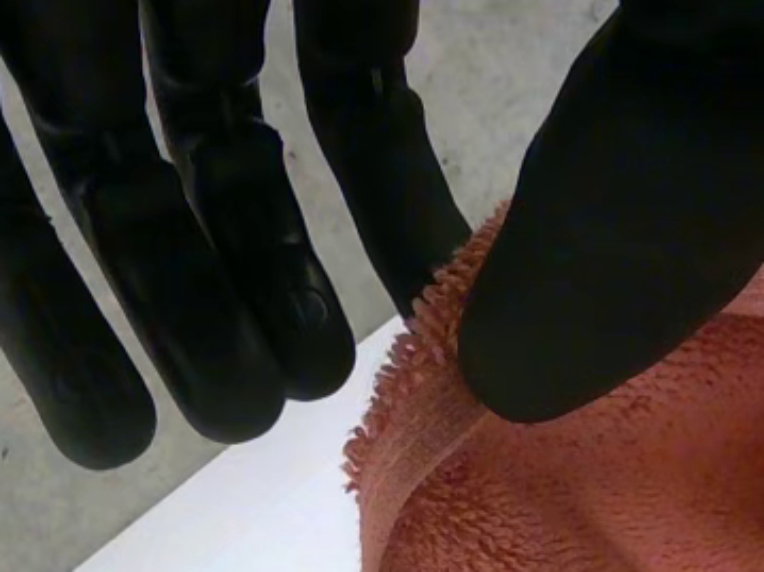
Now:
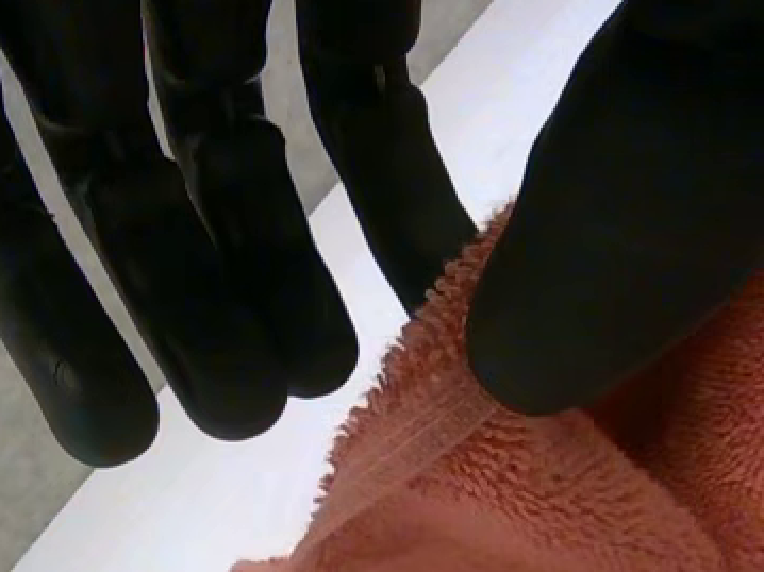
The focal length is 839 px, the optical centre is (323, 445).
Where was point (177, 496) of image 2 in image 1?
out of view
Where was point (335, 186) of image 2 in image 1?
hidden
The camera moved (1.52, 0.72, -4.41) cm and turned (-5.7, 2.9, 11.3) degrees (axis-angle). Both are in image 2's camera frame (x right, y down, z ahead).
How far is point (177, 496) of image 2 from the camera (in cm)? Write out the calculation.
Same point in image 1: out of view, so can't triangulate
Depth ≈ 50.7 cm
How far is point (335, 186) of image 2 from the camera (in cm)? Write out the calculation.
Same point in image 1: hidden, so can't triangulate
Depth ≈ 73.7 cm
